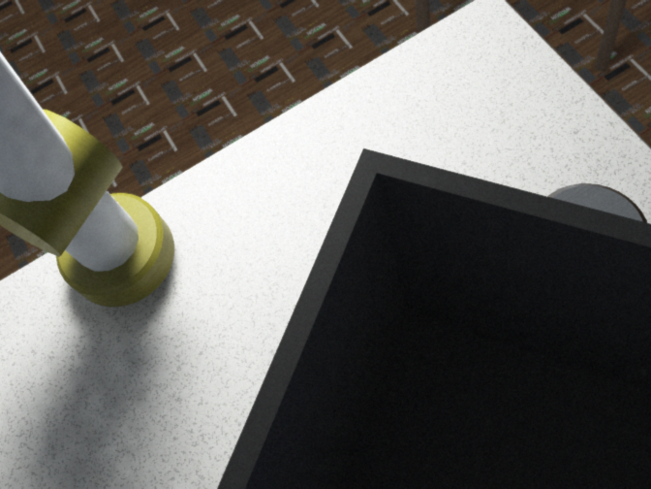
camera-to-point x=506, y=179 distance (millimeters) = 608
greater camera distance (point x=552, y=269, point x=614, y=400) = point x=614, y=400
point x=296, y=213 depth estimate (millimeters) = 627
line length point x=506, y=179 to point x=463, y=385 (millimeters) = 176
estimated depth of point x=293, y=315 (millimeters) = 354
